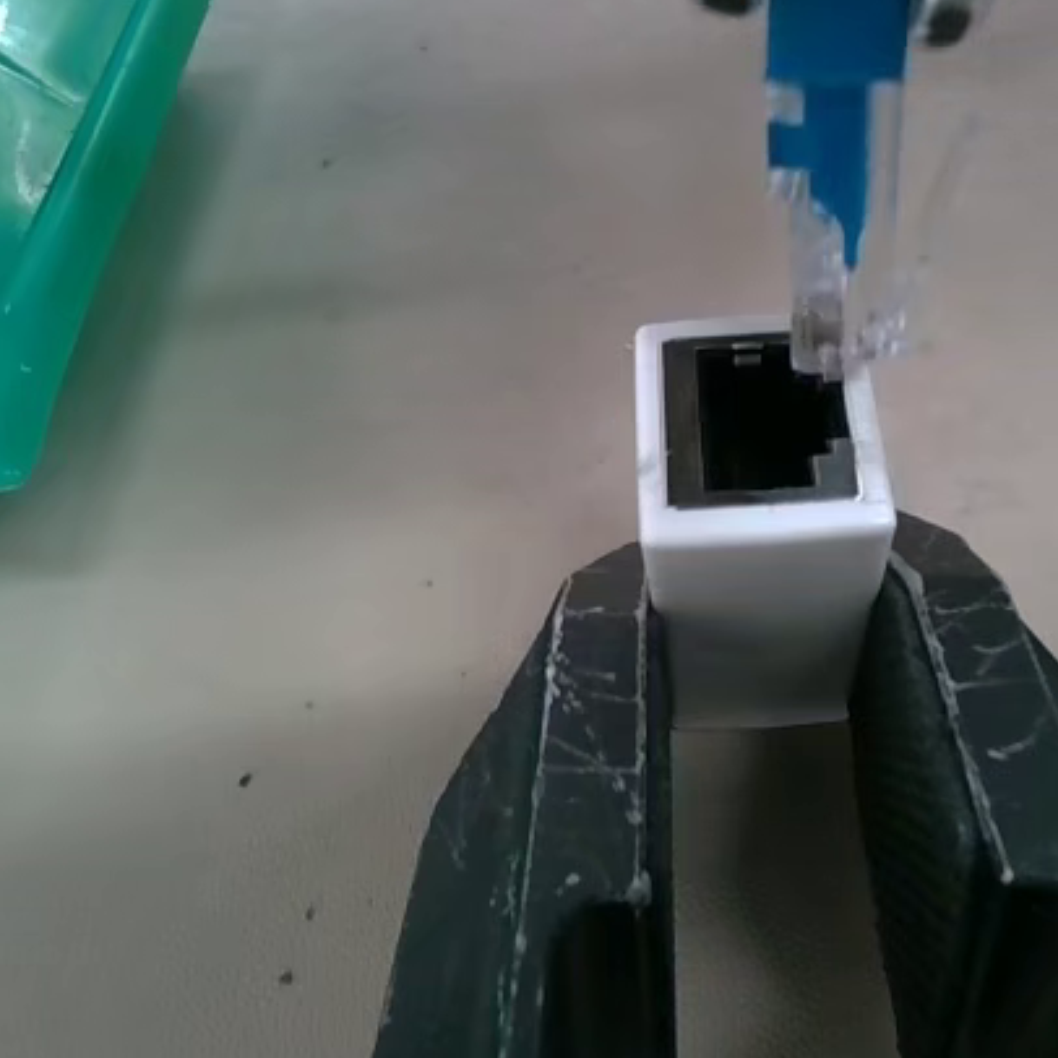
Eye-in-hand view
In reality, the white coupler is 1.8 cm wide.
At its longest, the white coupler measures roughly 3.6 cm.
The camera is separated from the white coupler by 7.5 cm.
